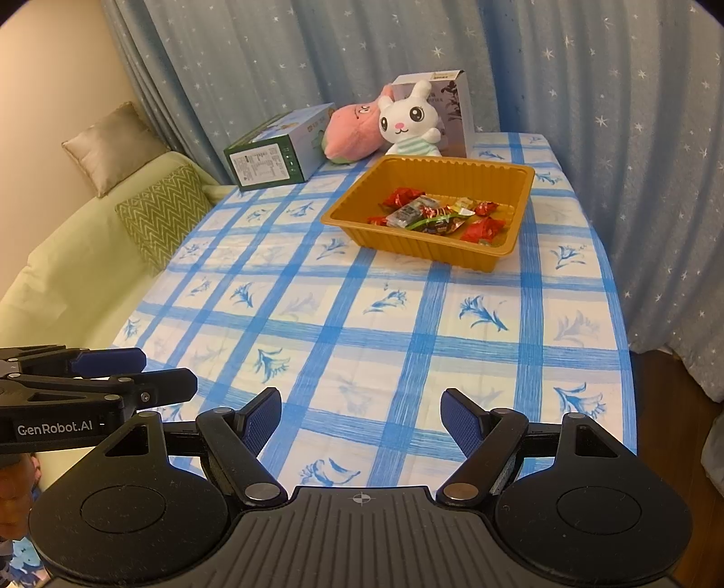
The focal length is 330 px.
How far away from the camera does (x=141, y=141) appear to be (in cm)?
124.8

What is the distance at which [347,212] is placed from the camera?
0.504m

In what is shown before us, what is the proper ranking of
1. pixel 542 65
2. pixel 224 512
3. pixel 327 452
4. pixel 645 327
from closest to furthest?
pixel 224 512, pixel 327 452, pixel 542 65, pixel 645 327

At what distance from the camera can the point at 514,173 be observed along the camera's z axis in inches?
17.80

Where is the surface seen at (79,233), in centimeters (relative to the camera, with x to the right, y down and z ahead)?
(-120.5, -34.2, 105.6)

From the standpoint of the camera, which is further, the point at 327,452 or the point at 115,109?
the point at 115,109

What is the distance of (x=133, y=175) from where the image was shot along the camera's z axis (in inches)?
48.24

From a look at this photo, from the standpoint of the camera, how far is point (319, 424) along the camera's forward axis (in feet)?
1.107

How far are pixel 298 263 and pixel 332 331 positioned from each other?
0.167 m

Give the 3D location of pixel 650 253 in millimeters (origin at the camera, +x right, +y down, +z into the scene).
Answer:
(822, -169, 692)

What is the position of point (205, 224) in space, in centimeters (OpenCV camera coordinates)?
(-37.4, -21.5, 74.0)

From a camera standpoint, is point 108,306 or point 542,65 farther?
point 108,306

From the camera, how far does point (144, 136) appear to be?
126.5 centimetres

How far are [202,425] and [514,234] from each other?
1.236 ft

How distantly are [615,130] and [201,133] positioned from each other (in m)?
1.640

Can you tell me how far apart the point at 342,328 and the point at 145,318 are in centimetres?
40.9

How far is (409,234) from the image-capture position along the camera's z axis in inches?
15.96

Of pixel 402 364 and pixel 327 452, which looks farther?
pixel 402 364

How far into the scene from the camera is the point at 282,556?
0.041m

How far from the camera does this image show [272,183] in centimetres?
76.2

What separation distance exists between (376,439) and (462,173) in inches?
16.73

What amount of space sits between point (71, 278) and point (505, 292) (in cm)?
155.9

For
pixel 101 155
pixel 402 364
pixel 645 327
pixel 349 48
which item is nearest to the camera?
pixel 402 364
